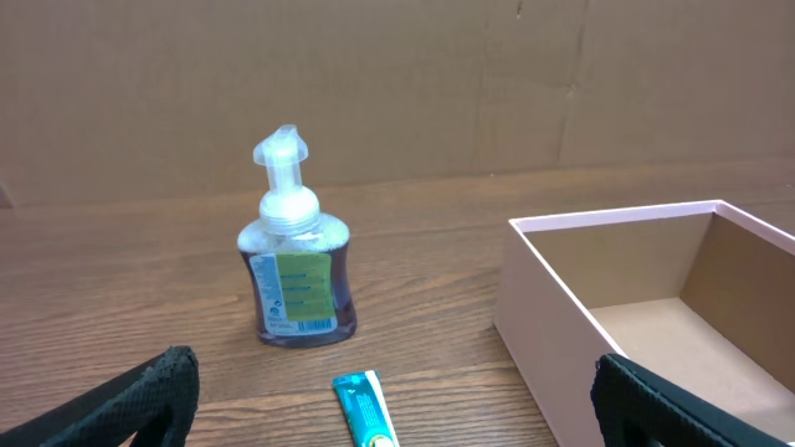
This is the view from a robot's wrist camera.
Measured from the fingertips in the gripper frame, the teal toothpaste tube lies 2.9 cm to the left, 15.6 cm down and 13.5 cm forward.
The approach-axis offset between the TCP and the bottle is 17.5 cm.
